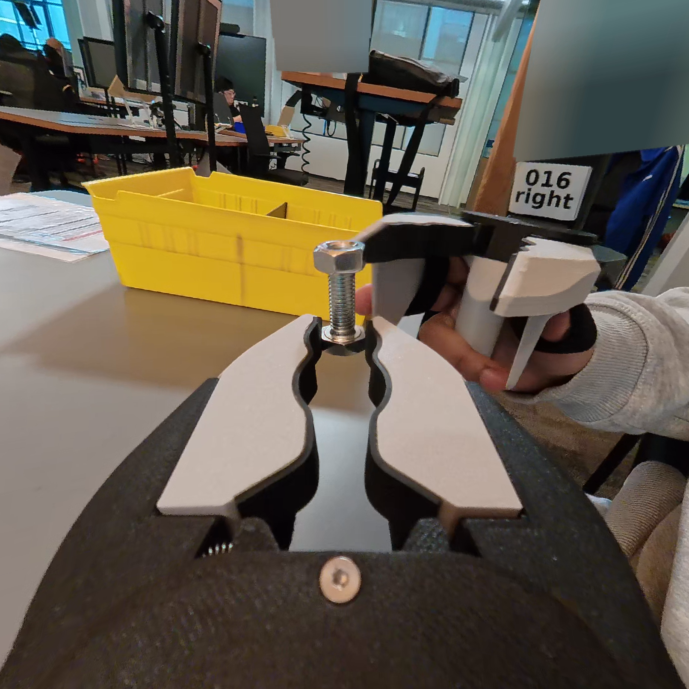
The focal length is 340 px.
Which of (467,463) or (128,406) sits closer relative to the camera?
(467,463)

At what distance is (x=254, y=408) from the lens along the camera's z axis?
0.278 feet

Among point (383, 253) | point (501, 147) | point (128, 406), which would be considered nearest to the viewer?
point (383, 253)

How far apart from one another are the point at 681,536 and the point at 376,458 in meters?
0.220

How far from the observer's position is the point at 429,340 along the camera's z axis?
0.690 feet

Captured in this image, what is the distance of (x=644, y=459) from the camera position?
0.306m

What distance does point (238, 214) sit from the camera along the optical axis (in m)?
0.311

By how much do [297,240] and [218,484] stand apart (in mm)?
284

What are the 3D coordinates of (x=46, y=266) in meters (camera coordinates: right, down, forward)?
(-0.338, -0.088, 0.392)

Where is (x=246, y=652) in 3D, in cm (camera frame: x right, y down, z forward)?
(-1.2, 3.9, 4.3)

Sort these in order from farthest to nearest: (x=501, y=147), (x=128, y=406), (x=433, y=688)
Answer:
(x=501, y=147) > (x=128, y=406) > (x=433, y=688)

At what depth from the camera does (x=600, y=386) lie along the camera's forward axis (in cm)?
23.3

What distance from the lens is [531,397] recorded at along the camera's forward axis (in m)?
0.234

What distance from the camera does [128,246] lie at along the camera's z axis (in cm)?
34.4

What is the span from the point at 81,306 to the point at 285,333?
0.322m

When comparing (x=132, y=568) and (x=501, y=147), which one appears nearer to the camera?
(x=132, y=568)

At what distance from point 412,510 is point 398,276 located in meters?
0.122

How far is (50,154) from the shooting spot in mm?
2081

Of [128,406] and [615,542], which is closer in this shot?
[615,542]

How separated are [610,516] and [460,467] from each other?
0.886 feet

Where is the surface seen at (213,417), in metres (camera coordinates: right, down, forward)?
(-0.031, 0.017, 0.082)

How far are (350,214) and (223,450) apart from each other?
1.539 feet
